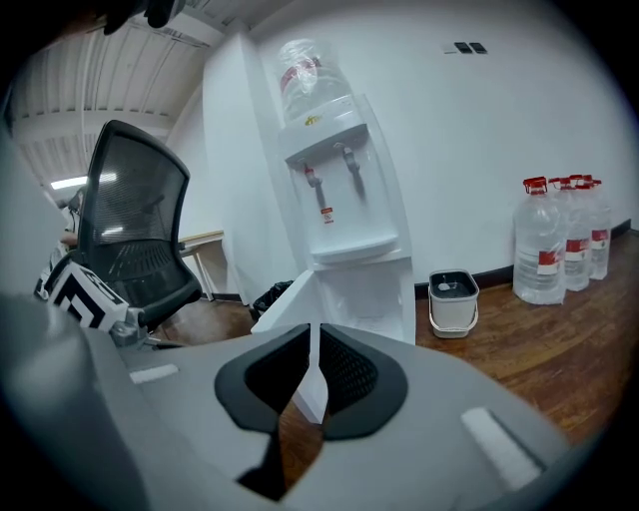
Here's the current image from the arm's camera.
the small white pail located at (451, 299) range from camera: 374 mm
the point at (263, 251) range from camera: 775 mm
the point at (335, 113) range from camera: 297 mm
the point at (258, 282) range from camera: 862 mm
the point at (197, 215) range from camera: 1375 mm
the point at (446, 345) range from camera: 387 mm
